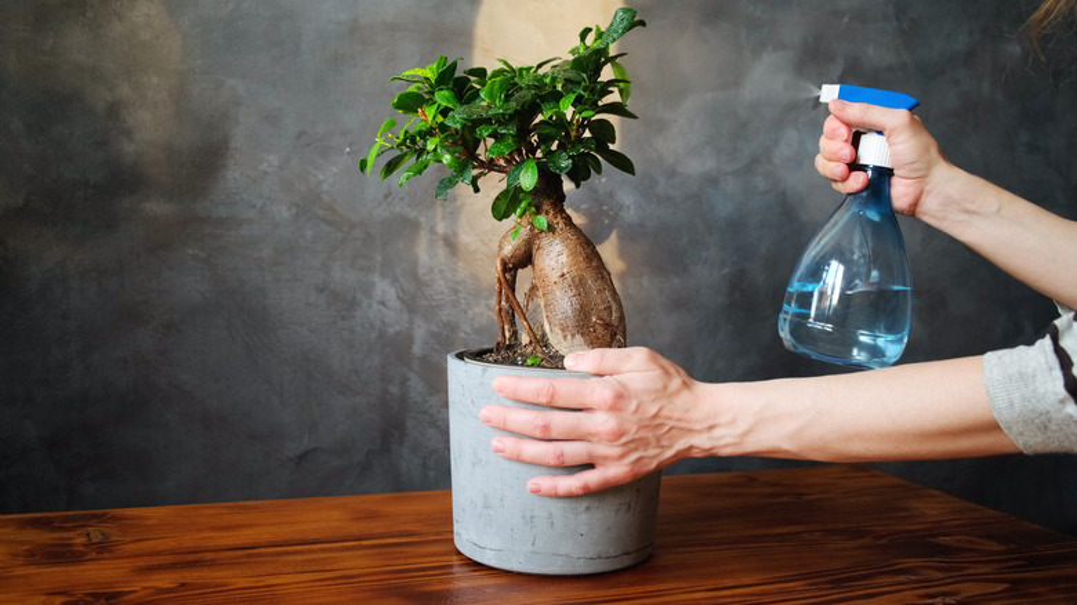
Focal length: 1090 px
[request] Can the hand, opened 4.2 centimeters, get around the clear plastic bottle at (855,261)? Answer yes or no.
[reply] no
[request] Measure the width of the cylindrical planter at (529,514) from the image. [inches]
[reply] approx. 6.7 inches
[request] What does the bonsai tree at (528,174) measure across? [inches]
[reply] approx. 9.3 inches
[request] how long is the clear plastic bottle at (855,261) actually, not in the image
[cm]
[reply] approx. 23.3 centimeters
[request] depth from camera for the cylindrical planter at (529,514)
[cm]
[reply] approx. 87.7 centimeters
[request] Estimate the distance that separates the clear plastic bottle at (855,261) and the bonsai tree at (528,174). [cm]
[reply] approx. 28.3 centimeters
